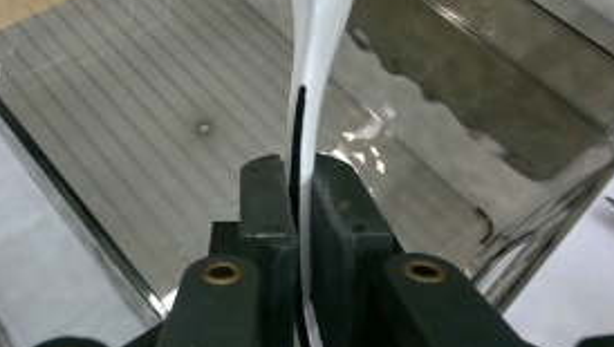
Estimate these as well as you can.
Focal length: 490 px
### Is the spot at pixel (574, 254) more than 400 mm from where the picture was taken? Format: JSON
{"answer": false}

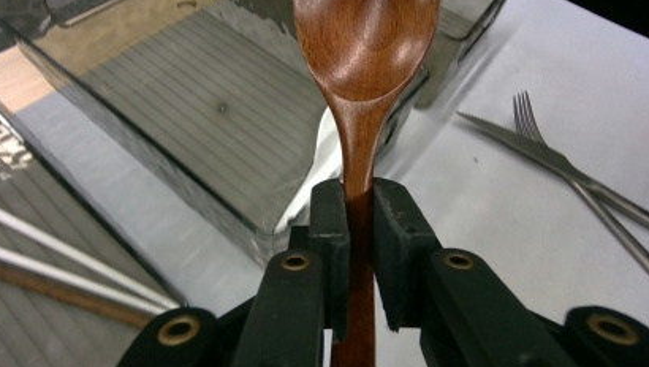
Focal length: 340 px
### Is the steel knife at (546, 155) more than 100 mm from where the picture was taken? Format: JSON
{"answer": true}

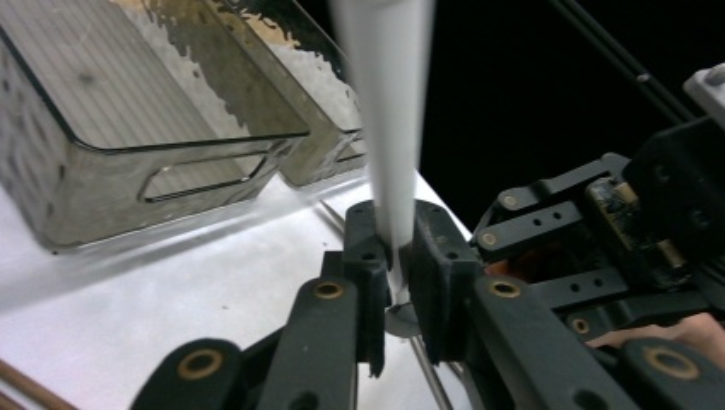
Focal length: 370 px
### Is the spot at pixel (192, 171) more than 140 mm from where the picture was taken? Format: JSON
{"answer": true}

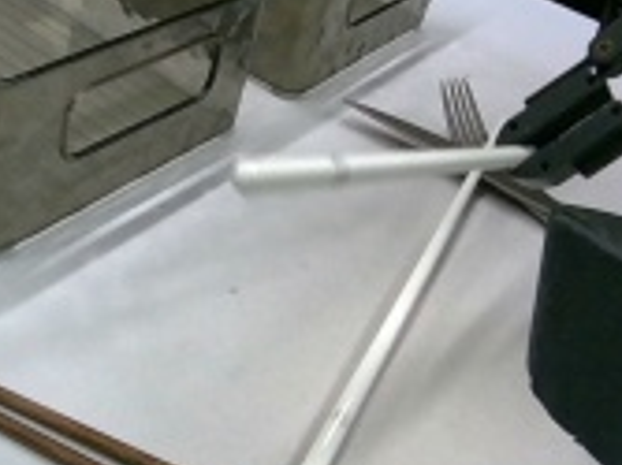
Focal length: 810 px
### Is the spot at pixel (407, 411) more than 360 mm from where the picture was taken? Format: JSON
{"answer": false}

